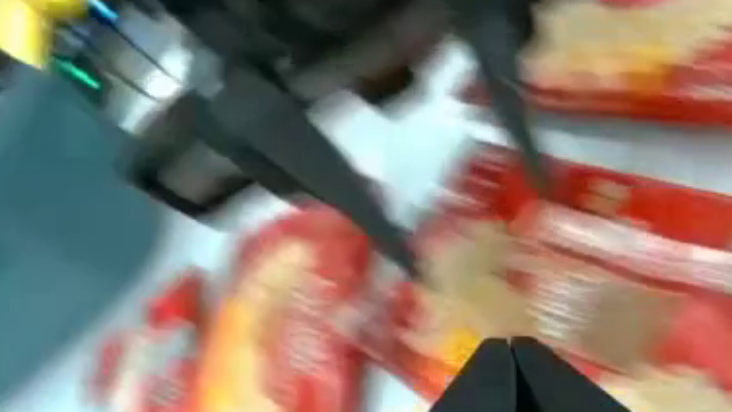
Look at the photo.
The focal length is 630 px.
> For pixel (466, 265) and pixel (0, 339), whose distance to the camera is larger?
pixel (0, 339)
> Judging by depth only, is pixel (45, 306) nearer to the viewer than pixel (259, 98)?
no
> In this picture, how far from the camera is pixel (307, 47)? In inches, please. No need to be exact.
8
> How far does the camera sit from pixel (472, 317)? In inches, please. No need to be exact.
9
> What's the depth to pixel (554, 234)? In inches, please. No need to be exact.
8
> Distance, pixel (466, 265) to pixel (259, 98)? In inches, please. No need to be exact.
4
